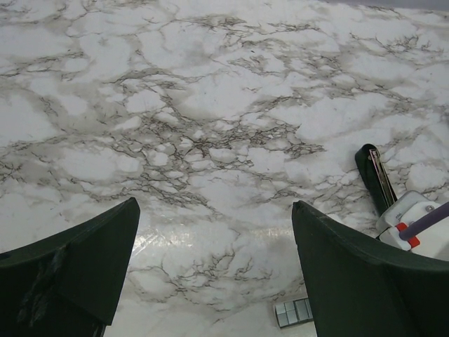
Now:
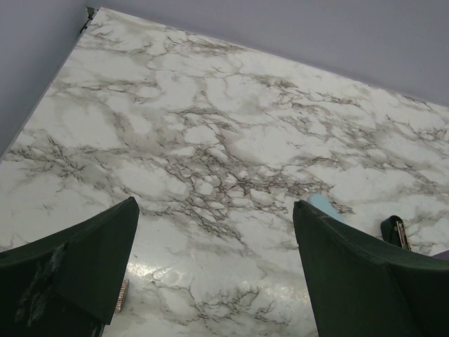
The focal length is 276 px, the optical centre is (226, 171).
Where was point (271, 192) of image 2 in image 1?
[232, 147]
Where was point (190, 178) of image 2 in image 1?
[141, 152]
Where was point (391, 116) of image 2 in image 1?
[356, 33]
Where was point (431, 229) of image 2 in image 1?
[408, 150]
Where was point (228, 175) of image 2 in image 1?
[182, 139]
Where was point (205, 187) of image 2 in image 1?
[159, 157]
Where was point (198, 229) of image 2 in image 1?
[159, 203]
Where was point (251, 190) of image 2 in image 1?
[210, 150]
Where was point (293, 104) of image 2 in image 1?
[243, 43]
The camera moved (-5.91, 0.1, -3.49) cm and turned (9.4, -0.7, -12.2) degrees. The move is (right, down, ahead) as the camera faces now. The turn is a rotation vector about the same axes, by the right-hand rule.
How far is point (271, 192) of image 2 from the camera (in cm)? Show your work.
Match in image 1: (232, 147)
Lens distortion: small
Corrected for the turn = (232, 147) rotated by (-9.4, 0.7, 12.2) degrees = (235, 194)
Shift in x = 235 - 271 = -36 px
Pixels from centre = 235 - 226 = 9 px
Depth = (focal length × move right - pixels from centre × move ahead) / shift = (276 × (-5.91) - 9 × (-3.49)) / (-36) = (-1631.16 - (-31.41)) / (-36) = -1599.75 / (-36) = 44.4 cm
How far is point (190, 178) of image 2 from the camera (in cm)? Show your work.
Match in image 1: (141, 152)
Lens distortion: small
Corrected for the turn = (141, 152) rotated by (-9.4, 0.7, 12.2) degrees = (146, 180)
Shift in x = 146 - 190 = -44 px
Pixels from centre = 146 - 226 = -80 px
Depth = (focal length × move right - pixels from centre × move ahead) / shift = (276 × (-5.91) - (-80) × (-3.49)) / (-44) = (-1631.16 - 279.2) / (-44) = -1910.36 / (-44) = 43.4 cm
